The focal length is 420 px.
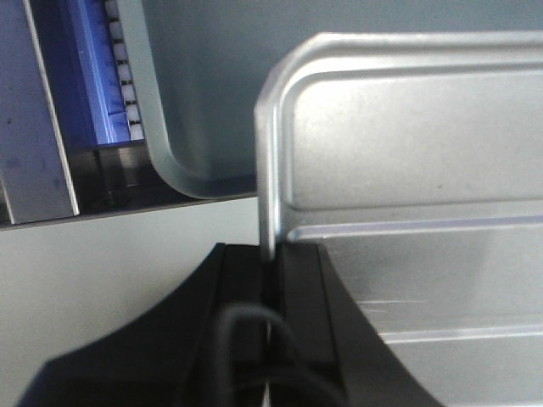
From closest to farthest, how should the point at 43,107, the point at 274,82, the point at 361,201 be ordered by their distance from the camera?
the point at 274,82
the point at 361,201
the point at 43,107

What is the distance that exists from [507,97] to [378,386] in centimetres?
10.0

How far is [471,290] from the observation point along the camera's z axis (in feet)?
0.506

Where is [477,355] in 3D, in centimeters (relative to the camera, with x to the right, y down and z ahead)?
(8.6, 6.9, 16.9)

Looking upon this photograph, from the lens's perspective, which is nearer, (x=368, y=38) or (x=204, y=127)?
(x=368, y=38)

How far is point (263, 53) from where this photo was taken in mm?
244

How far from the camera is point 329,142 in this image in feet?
0.415

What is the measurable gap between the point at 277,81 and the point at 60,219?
0.645 ft

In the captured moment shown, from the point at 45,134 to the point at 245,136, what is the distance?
110mm

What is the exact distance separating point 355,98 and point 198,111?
14.3 centimetres

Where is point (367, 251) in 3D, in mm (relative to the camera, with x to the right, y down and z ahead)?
(36, 23, 142)

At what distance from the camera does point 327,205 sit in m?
0.134

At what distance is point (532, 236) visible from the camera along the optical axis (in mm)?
146

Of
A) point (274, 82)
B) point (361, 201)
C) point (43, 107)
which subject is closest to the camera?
point (274, 82)

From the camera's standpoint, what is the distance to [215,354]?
7.1 cm

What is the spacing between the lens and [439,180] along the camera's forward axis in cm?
13.5

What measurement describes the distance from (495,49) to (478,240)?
2.55 inches

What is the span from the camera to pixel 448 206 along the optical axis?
0.455ft

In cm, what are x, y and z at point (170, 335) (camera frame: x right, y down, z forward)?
(-1.5, 2.5, 7.1)

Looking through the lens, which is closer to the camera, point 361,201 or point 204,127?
point 361,201

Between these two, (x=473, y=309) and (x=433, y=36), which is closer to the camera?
(x=433, y=36)

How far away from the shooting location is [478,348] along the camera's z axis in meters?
0.168

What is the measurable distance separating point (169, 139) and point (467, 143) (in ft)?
0.535
